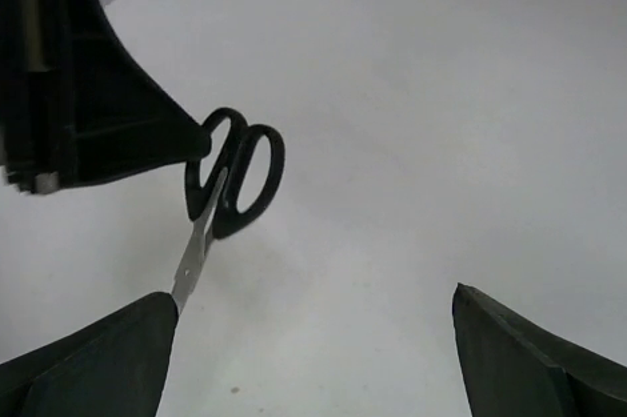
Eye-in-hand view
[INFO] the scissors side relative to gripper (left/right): left
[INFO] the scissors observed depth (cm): 27.2
